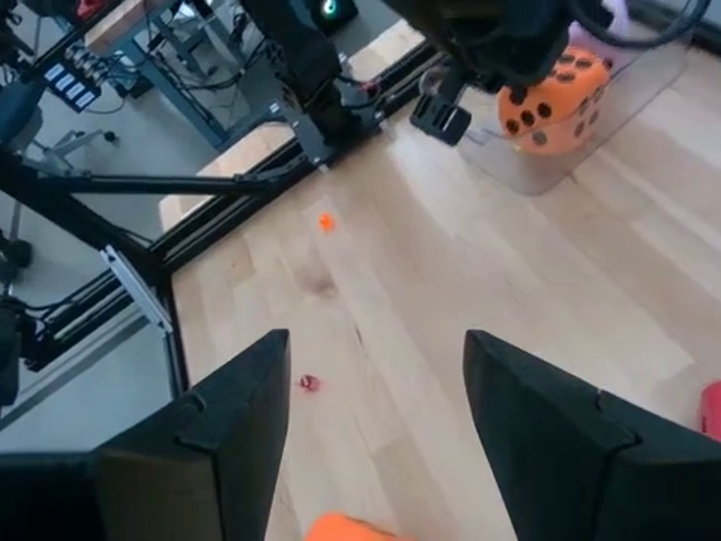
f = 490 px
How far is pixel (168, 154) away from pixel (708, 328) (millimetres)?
2526
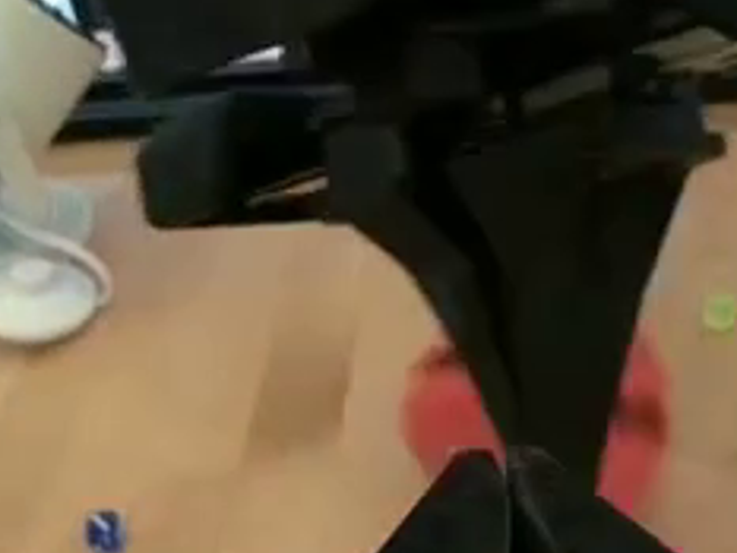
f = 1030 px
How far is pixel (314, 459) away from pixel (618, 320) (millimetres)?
309
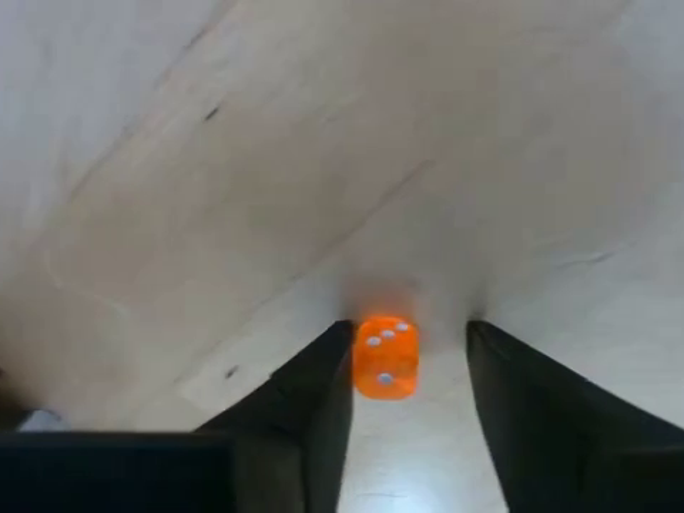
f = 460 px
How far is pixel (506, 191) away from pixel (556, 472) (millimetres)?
61
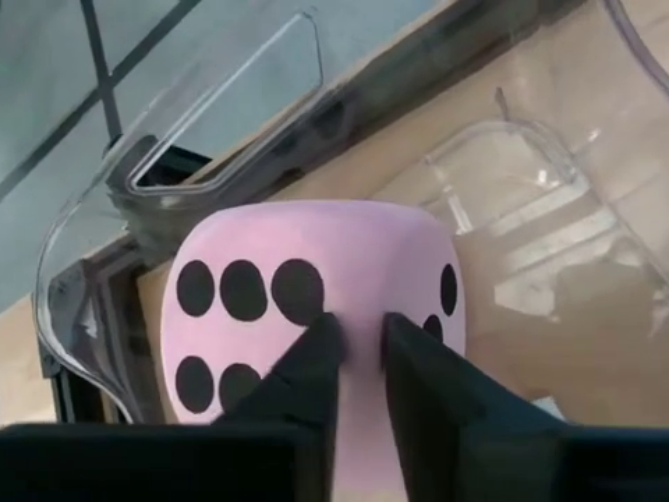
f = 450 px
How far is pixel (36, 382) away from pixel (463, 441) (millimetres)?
365
